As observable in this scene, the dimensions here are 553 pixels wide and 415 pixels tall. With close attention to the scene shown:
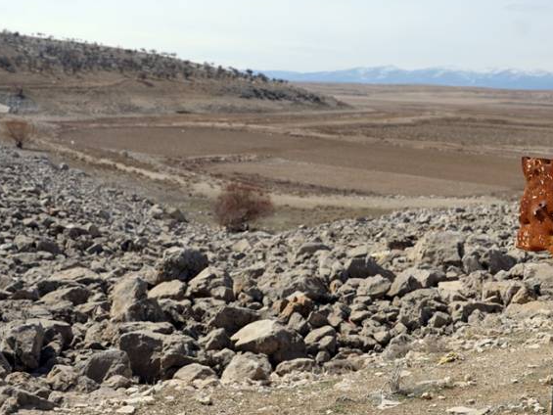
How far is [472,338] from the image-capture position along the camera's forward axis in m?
9.76

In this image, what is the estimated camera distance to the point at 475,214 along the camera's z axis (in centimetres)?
1984

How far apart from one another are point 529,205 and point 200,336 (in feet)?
21.4

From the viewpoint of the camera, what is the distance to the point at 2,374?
28.6ft

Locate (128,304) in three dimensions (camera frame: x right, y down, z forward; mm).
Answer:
(-2060, 1358, 10763)

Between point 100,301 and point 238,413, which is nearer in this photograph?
point 238,413

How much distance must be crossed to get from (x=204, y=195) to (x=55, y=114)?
38595 millimetres

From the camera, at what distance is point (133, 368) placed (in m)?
9.38

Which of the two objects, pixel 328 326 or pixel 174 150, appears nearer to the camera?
pixel 328 326

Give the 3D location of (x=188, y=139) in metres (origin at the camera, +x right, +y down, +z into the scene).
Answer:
(-6.00, -4.60, 53.14)

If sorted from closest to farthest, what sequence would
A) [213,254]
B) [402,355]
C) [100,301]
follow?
[402,355]
[100,301]
[213,254]

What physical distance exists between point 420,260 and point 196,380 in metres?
6.04

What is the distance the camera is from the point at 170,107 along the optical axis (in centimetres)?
7693

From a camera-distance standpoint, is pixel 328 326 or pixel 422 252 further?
pixel 422 252

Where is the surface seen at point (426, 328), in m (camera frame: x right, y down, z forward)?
(2.01, 1.63, 10.45)

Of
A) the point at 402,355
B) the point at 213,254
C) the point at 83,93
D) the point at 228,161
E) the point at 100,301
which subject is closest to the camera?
the point at 402,355

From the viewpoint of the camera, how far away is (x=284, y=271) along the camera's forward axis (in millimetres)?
13691

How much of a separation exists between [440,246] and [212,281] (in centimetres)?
423

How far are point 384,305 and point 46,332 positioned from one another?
15.6ft

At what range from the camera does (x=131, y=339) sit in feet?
31.3

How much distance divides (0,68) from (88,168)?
49.8 metres

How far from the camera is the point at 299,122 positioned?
72534 millimetres

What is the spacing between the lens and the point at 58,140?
46858 mm
